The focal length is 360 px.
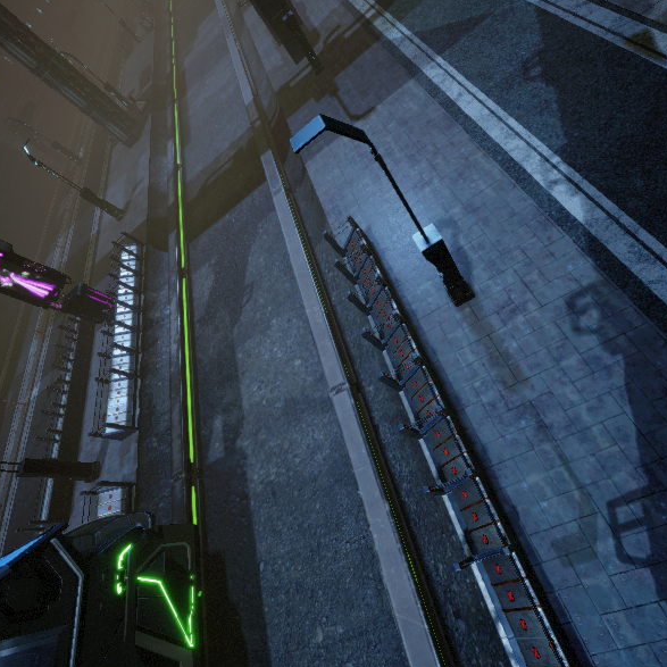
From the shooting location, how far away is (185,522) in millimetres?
11508

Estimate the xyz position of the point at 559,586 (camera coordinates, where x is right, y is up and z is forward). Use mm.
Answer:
(3767, -4210, 6142)

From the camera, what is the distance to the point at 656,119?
7.98 m

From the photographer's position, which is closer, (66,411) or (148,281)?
(66,411)

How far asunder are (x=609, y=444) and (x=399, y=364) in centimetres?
420

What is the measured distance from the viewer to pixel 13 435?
19.7 m

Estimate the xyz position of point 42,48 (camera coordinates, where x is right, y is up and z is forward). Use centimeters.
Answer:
(-1939, 1905, 2388)

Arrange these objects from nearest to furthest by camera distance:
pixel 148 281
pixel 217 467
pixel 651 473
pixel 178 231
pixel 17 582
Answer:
pixel 651 473 → pixel 17 582 → pixel 217 467 → pixel 148 281 → pixel 178 231

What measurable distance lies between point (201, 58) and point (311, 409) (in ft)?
111

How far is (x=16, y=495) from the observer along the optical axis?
55.9ft

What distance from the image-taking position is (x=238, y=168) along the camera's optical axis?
19.8 m

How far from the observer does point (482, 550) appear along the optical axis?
6.56 meters

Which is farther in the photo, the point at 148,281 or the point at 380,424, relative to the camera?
the point at 148,281

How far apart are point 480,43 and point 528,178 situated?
20.7ft

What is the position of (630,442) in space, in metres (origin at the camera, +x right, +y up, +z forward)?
(5.13, -1.88, 6.31)

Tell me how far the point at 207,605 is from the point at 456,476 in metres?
8.65

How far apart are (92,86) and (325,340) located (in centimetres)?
2928

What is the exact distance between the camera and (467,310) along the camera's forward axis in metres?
8.72

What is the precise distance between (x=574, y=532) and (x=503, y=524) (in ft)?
3.79

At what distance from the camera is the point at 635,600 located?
5.63 metres

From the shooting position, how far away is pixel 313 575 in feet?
31.2

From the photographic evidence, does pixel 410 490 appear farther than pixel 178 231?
No

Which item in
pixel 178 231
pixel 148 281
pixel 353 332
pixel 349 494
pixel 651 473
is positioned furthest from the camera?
pixel 178 231
